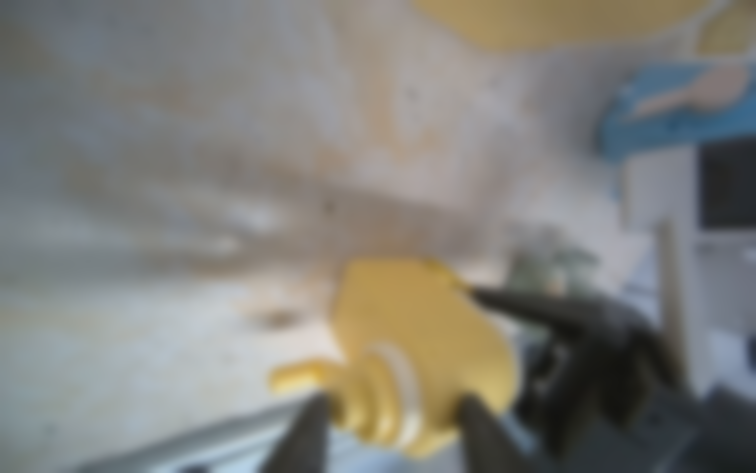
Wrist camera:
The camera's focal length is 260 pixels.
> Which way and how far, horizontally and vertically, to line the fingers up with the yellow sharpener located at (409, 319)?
right by 1.1 cm, up by 1.4 cm
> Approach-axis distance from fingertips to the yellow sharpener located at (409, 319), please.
2.0 cm
